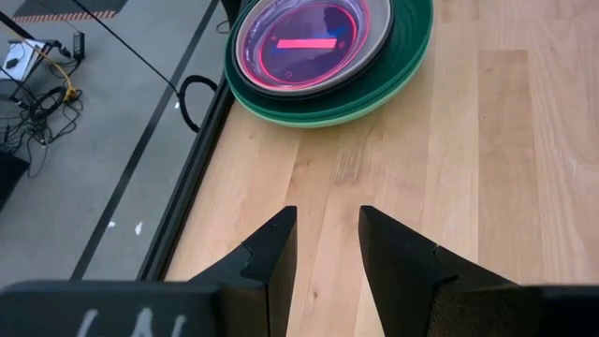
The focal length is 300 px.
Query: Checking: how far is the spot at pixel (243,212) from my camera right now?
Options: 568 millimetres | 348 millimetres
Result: 348 millimetres
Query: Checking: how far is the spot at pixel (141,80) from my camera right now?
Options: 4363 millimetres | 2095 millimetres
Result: 2095 millimetres
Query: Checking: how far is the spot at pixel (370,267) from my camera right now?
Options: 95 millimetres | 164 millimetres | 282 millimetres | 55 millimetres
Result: 95 millimetres
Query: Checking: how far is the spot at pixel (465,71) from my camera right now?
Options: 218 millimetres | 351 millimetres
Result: 351 millimetres
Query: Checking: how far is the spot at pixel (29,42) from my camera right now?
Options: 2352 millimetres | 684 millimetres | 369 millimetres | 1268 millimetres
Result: 2352 millimetres
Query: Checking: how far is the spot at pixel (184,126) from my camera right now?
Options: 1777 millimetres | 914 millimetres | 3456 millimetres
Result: 1777 millimetres
